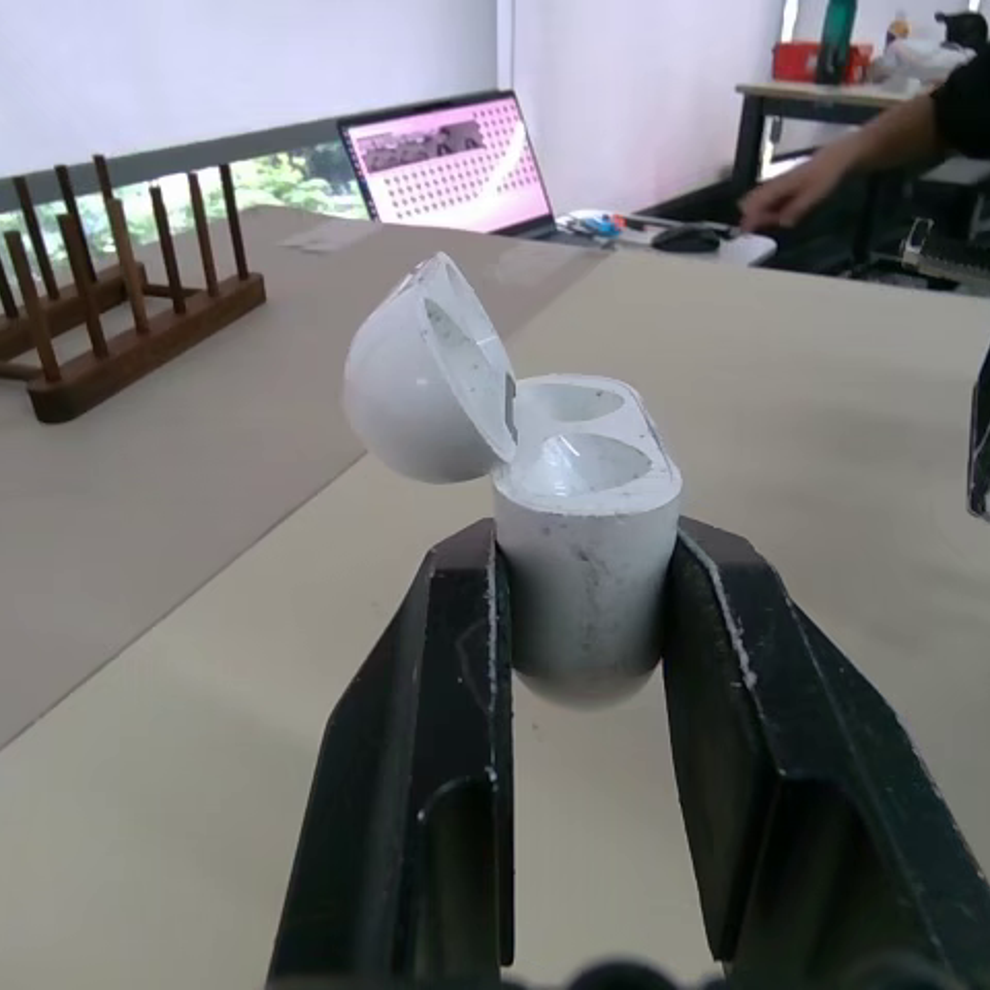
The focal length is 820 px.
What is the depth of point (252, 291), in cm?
54.7
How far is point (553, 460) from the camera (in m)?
0.09
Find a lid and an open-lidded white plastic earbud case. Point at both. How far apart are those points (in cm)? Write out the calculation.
Lid: at (430, 382), depth ≈ 7.3 cm
Open-lidded white plastic earbud case: at (586, 479), depth ≈ 9.0 cm
Gap across the image ≈ 1.8 cm
Depth gap = 9.0 - 7.3 = 1.7 cm
Straight-line distance = sqrt(gap across the image^2 + depth gap^2) = sqrt(1.8^2 + 1.7^2) = 2.5 cm
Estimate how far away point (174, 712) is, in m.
0.25
